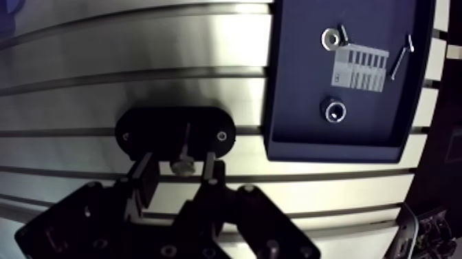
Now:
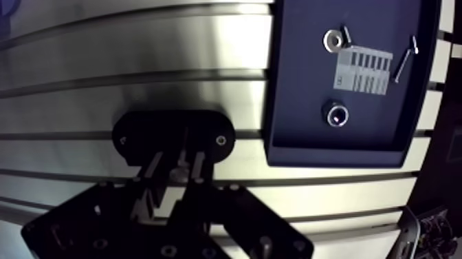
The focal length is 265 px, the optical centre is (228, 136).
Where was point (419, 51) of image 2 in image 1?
[414, 49]
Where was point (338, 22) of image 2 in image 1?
[336, 21]
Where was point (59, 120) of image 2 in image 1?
[62, 116]
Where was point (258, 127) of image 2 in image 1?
[258, 123]
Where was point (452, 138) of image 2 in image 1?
[451, 138]
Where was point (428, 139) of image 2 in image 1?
[425, 136]
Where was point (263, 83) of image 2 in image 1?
[263, 80]
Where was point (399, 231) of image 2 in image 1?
[397, 227]
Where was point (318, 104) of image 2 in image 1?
[316, 100]
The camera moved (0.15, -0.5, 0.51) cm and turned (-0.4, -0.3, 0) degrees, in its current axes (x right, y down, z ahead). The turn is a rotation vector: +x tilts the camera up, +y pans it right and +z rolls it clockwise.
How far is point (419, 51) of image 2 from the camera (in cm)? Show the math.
Same point in image 1: (414, 49)
Lens distortion: too large to triangulate
Estimated depth ≈ 16.6 cm
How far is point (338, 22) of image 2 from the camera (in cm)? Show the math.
Same point in image 1: (336, 21)
Lens distortion: too large to triangulate
Estimated depth ≈ 16.8 cm
